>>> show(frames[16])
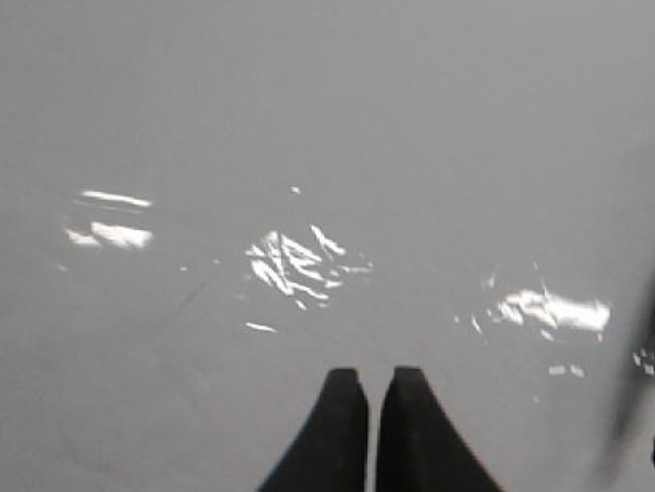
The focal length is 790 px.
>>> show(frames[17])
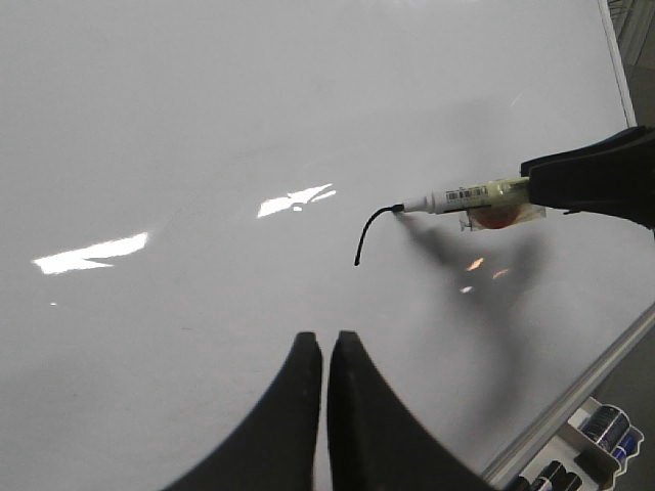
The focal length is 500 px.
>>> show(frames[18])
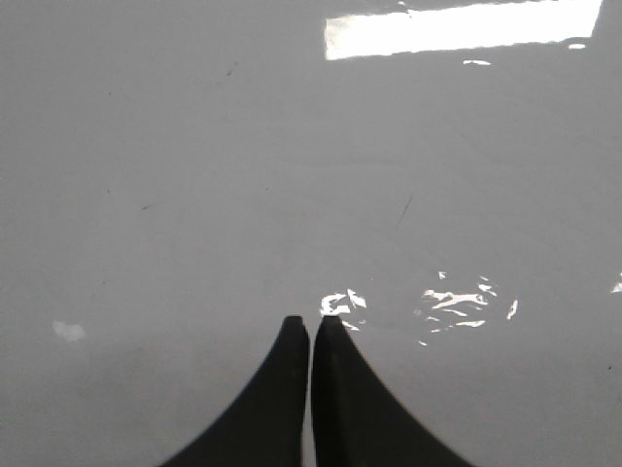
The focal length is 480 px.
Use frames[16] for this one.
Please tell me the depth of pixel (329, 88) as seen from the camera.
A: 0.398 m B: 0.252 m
B
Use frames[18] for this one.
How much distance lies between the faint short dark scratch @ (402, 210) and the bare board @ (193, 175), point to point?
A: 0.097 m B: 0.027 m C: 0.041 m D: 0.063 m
A
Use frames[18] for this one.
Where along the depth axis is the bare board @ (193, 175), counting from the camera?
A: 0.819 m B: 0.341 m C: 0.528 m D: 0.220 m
D
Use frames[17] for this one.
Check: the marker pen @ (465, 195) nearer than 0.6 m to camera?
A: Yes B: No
A
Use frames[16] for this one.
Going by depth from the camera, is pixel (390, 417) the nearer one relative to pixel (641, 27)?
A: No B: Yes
B
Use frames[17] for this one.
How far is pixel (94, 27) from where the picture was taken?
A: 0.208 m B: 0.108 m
A
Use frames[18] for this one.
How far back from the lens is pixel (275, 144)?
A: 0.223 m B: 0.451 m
A
